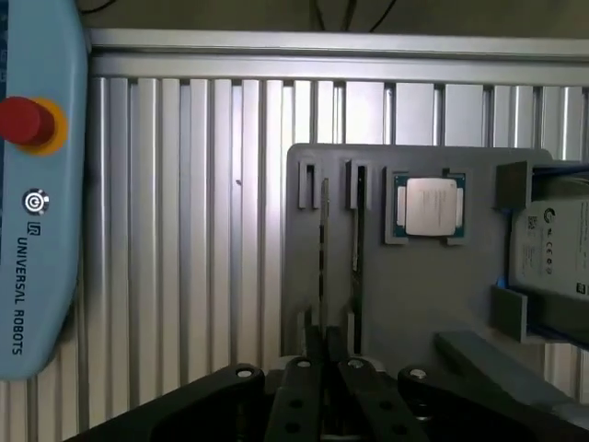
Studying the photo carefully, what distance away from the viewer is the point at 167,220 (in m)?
0.28

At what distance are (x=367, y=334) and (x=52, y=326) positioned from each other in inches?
8.82

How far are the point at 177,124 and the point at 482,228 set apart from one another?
25.1cm

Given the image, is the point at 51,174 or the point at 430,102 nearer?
the point at 51,174

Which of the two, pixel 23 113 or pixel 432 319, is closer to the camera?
pixel 23 113

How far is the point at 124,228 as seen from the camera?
0.28 m

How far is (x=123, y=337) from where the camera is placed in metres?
0.28

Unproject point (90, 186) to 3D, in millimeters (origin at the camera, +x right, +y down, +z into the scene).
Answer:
(-157, -30, 278)

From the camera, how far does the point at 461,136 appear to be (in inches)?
11.19

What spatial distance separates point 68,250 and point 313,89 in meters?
0.21

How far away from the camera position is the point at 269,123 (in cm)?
28.3

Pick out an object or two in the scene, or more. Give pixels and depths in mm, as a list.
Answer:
- grey tray [413, 294]: 280 mm
- ram [323, 239]: 276 mm

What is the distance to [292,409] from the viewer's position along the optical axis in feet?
0.27

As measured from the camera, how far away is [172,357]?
0.28m

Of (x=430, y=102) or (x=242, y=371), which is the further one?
(x=430, y=102)

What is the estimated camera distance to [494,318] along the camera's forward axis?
27.5 cm

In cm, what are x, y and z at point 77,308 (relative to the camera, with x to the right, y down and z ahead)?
(-17.0, 6.6, 28.2)

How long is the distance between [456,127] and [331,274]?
0.15 m
